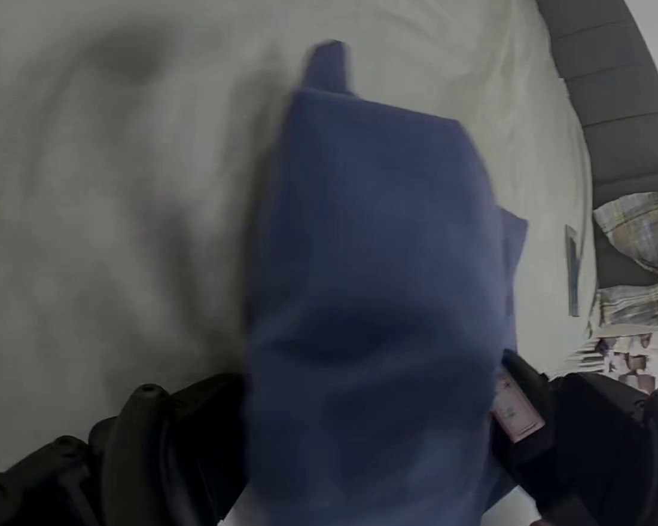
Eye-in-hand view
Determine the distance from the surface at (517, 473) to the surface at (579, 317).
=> Best guess: 21.3 inches.
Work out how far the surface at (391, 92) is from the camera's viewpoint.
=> Looks like 6.4 inches.
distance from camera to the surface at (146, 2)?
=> 2.9 inches, roughly.
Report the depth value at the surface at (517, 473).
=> The depth is 5.0 inches.
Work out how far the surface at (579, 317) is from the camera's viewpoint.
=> Maybe 20.2 inches.
